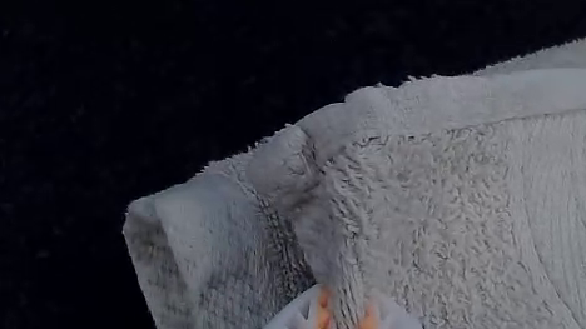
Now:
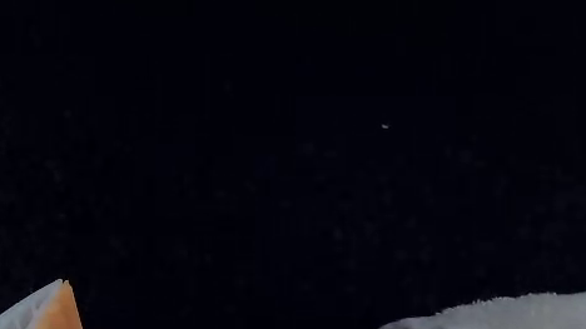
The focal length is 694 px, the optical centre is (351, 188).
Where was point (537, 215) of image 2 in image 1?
[356, 7]
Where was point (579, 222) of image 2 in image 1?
[422, 0]
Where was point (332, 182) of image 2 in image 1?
[65, 52]
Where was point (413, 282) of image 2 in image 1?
[185, 139]
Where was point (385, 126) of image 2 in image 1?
out of view
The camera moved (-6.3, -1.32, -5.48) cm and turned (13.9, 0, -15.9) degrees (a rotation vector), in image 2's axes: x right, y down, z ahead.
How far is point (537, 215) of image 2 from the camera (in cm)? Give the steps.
In image 1: (356, 7)
Lens distortion: too large to triangulate
Depth by eye ≈ 26.1 cm
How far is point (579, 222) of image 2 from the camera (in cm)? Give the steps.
In image 1: (422, 0)
Lens distortion: too large to triangulate
Depth by eye ≈ 26.9 cm
